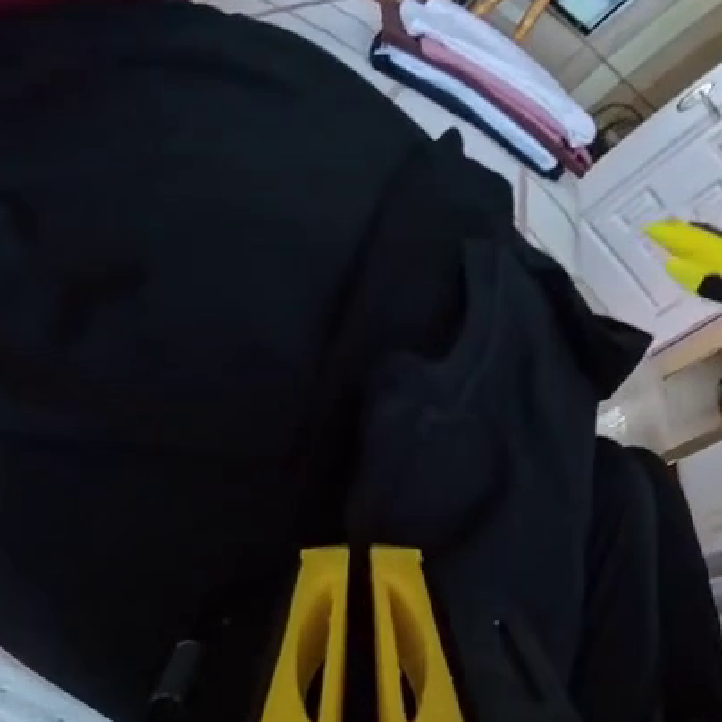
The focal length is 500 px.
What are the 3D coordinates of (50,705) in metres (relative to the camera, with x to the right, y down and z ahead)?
(-0.096, 0.094, 0.106)

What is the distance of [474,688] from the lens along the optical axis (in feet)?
0.229

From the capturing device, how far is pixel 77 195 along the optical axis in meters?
0.220

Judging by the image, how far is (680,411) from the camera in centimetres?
233.1

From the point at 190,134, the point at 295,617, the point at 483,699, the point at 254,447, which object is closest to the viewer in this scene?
the point at 483,699

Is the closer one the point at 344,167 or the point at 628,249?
the point at 344,167

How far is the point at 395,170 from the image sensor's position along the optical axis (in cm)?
39.1

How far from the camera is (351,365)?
0.241m

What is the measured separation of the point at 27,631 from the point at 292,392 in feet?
0.455

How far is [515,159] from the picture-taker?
0.682 m

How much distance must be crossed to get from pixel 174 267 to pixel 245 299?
36 millimetres

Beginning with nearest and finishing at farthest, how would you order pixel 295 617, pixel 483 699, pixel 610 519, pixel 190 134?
pixel 483 699 → pixel 295 617 → pixel 190 134 → pixel 610 519

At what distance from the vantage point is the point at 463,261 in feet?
1.146

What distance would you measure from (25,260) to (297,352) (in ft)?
0.402

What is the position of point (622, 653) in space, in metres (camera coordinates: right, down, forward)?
(0.217, 0.213, 0.321)

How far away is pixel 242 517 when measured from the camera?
17.0 cm

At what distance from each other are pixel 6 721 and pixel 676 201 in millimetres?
2508

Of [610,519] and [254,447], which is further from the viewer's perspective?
[610,519]

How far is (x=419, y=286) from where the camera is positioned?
310 mm

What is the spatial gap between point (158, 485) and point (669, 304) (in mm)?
2579

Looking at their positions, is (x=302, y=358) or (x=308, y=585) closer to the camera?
(x=308, y=585)

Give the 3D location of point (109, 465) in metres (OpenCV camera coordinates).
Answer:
(-0.086, 0.031, 0.157)

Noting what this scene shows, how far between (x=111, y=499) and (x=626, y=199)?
2.418 metres
